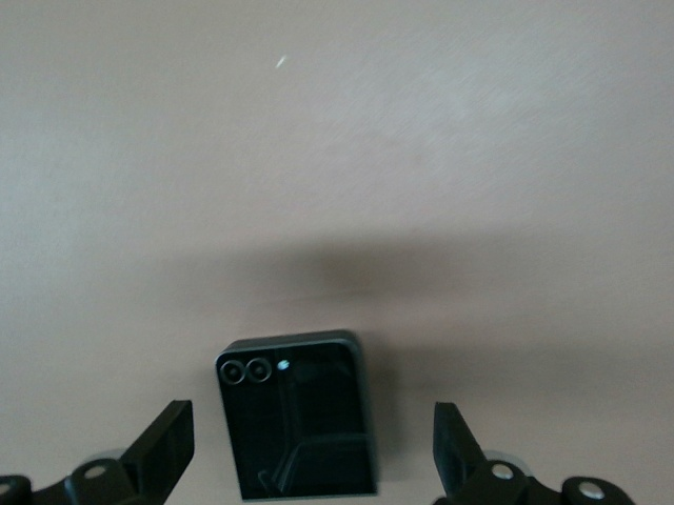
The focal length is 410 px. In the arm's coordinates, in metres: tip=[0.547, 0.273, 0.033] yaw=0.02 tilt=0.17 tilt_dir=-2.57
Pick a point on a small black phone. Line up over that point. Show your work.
Small black phone: at (293, 389)
Spot straight below the gripper: (326, 380)
Gap right in the image ≈ -0.016 m
Gap up in the image ≈ -0.006 m
Image right, in the arm's axes = (cos(yaw), sin(yaw)) = (cos(0.02), sin(0.02)) = (1.000, 0.020)
Image up, in the arm's axes = (-sin(yaw), cos(yaw)) = (-0.020, 1.000)
Move = gap right × image right + gap up × image up = -0.016 × (1.000, 0.020) + (-0.006) × (-0.020, 1.000) = (-0.016, -0.006) m
New position = tip + move = (0.547, 0.273) + (-0.016, -0.006) = (0.531, 0.267) m
Length of the move = √((-0.016)² + (-0.006)²) = 0.017 m
Lined up before moving (within 0.02 m)? 0.017 < 0.02, so yes
